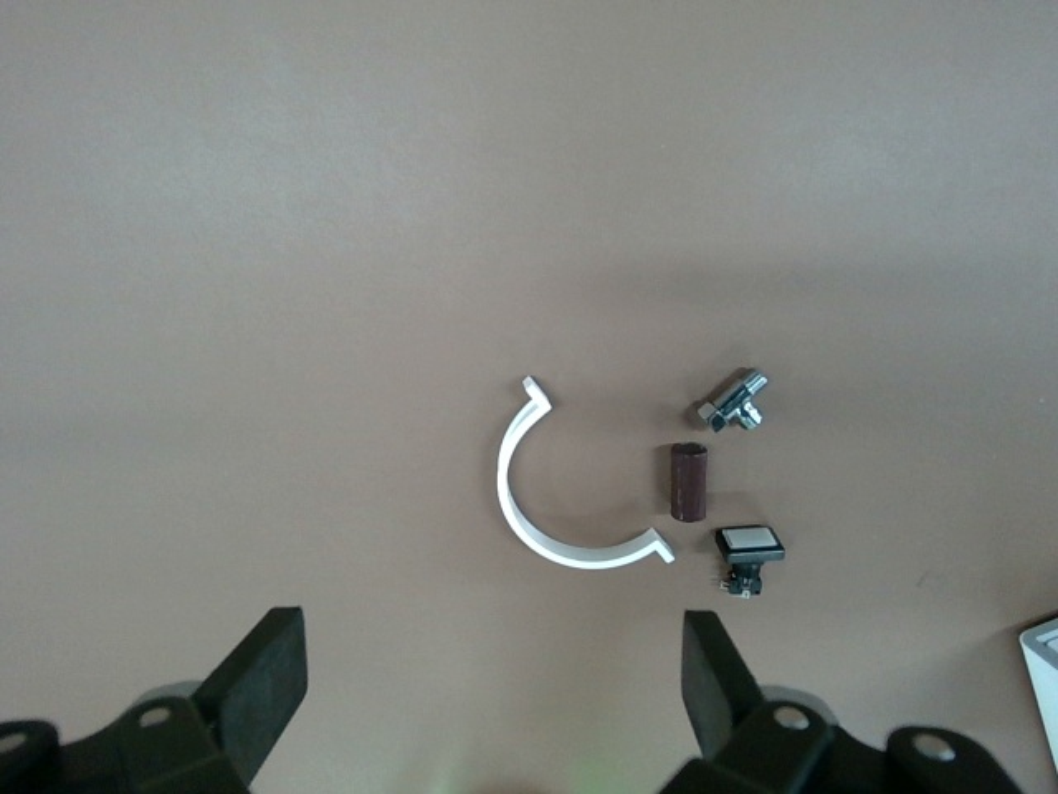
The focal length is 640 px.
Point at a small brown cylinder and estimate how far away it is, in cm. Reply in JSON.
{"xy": [688, 455], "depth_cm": 51.6}
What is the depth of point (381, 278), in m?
0.495
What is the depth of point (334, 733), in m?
0.614
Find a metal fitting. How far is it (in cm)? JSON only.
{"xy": [733, 406], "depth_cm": 51.4}
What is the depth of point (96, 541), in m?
0.551
